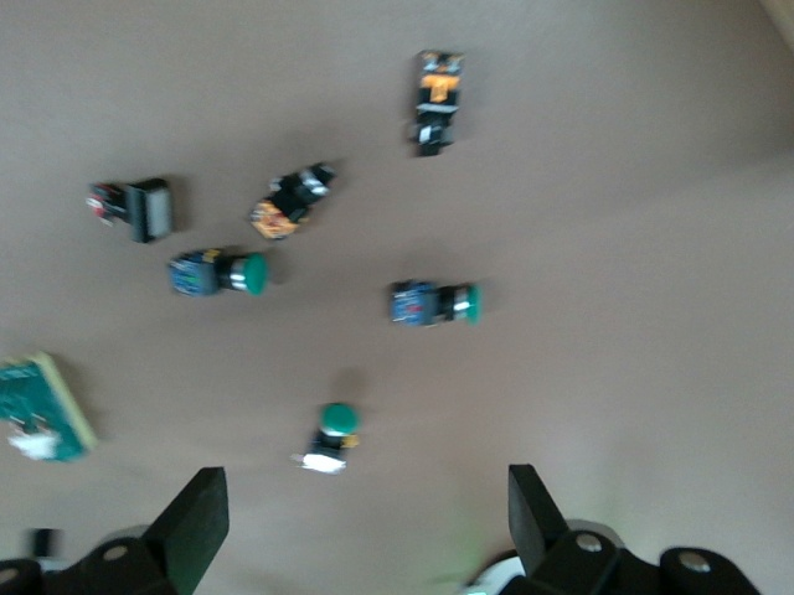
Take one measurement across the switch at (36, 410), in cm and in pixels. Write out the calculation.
Physical size ≈ 12.2 cm
Opposite edges: (8, 361), (65, 460)
Size in pixels = sqrt((65 - 8)^2 + (460 - 361)^2) = 114 px
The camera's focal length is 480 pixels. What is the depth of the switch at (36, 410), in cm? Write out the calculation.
Depth = focal length * physical size / size in pixels = 480 * 12.2 / 114 = 51.4 cm
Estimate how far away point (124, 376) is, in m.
0.504
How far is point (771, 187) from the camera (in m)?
0.415
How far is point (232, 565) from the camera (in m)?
0.641
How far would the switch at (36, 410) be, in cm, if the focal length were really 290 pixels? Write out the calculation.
Depth = focal length * physical size / size in pixels = 290 * 12.2 / 114 = 31.0 cm
